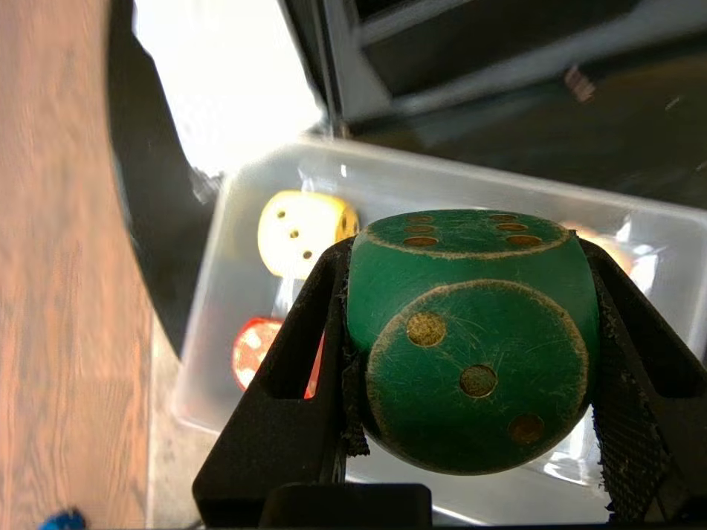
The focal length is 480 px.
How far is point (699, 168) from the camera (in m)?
0.28
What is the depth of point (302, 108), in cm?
33.0
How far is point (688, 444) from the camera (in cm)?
6.5
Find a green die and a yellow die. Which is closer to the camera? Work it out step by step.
Green die: at (473, 298), depth ≈ 7.7 cm
Yellow die: at (308, 220), depth ≈ 29.9 cm
Compare the depths: 7.7 < 29.9
Closer: green die
